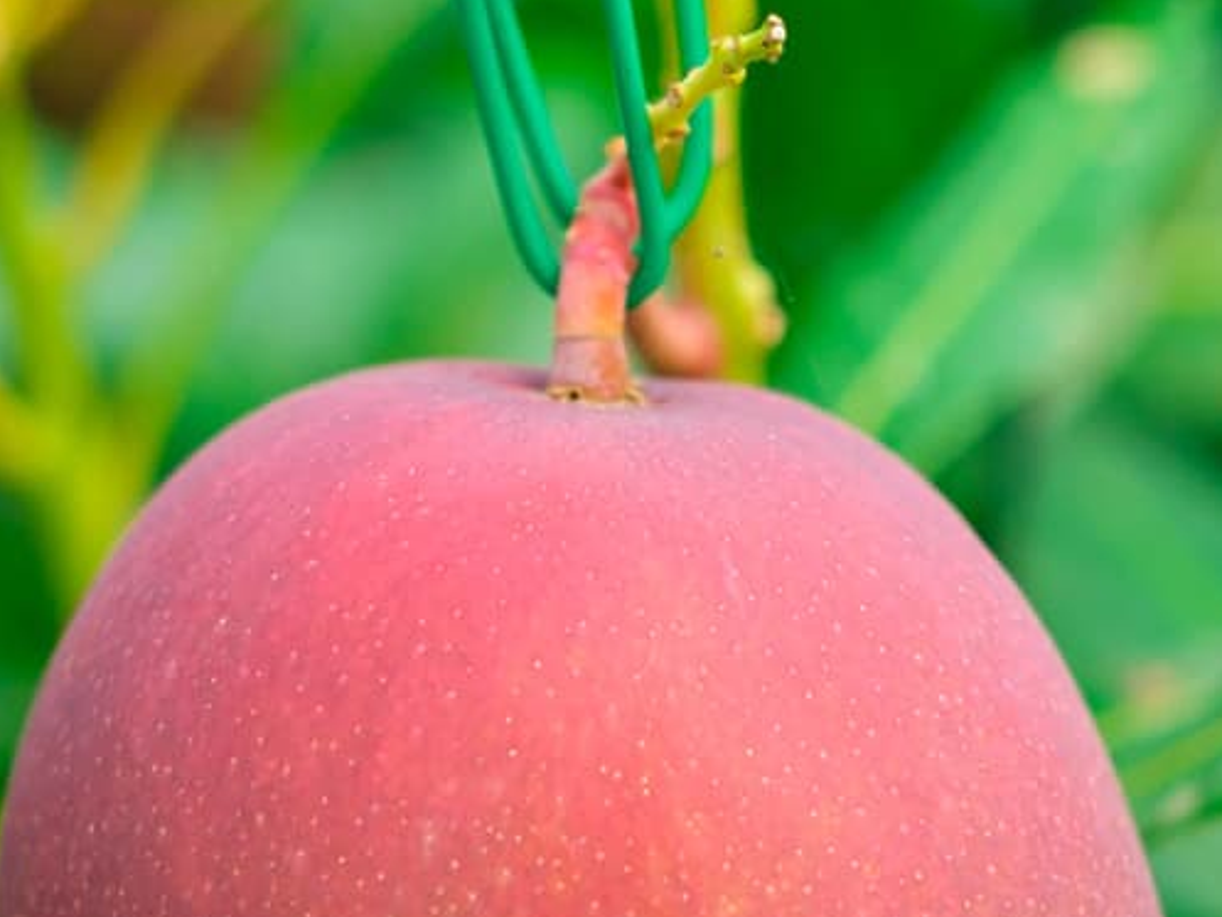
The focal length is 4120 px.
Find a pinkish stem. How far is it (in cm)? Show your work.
Pixel: (598, 293)
Endpoints: (586, 401), (618, 143)
Size in pixels = √((618 − 586)² + (401 − 143)²) = 260 px
Real size ≈ 2.1 cm
Depth = focal length × real size / size in pixels = 4120 × 2.1 / 260 = 33.3 cm
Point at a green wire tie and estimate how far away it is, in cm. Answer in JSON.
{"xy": [517, 79], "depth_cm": 33.1}
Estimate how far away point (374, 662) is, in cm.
30.5
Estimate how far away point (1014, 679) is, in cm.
31.8
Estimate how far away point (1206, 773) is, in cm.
38.4
